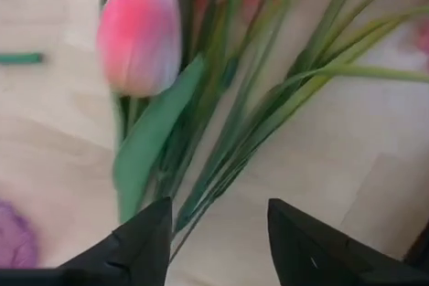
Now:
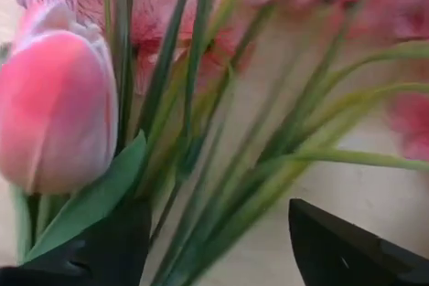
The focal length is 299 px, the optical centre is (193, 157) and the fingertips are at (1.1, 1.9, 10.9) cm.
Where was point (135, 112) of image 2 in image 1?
[195, 38]
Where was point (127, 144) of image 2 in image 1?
[189, 62]
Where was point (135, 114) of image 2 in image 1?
[195, 40]
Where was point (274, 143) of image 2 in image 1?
[301, 59]
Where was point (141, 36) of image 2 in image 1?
out of view
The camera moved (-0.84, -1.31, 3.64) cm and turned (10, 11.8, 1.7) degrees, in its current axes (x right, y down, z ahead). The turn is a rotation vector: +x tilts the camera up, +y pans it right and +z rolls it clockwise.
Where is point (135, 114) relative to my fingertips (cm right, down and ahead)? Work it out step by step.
Match in image 1: (195, 40)
Lens distortion: small
Corrected for the turn = (195, 40) rotated by (-10, -11.8, -1.7) degrees = (131, 96)
Disparity in y = 96 - 114 = -18 px
Pixels from centre = 96 - 157 = -61 px
Depth = (focal length * move down - pixels from centre * move ahead) / disparity = (299 * (-1.31) - (-61) * 3.64) / (-18) = (-391.69 - (-222.04)) / (-18) = -169.65 / (-18) = 9.4 cm
Right of the camera = (x - centre x) * depth / focal length = (135 - 193) * 9.4 / 299 = -1.8 cm
Down from the camera = (y - centre y) * depth / focal length = (114 - 157) * 9.4 / 299 = -1.4 cm
Offset = (right, down, depth) - fingertips = (-1.8, -1.4, 9.4) - (1.1, 1.9, 10.9) = (-2.9, -3.3, -1.5) cm
Would closing now pinch that exact spot? no
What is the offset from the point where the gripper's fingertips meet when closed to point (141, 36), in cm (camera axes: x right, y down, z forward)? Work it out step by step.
Match in image 1: out of view, so can't triangulate
Depth by eye: about 10.0 cm
Right of the camera = (x - centre x) * depth / focal length = (141 - 193) * 10.0 / 299 = -1.7 cm
Down from the camera = (y - centre y) * depth / focal length = (36 - 157) * 10.0 / 299 = -4.0 cm
Offset = (right, down, depth) - fingertips = (-1.7, -4.0, 10.0) - (1.1, 1.9, 10.9) = (-2.8, -5.9, -0.9) cm
Would closing now pinch that exact spot? no
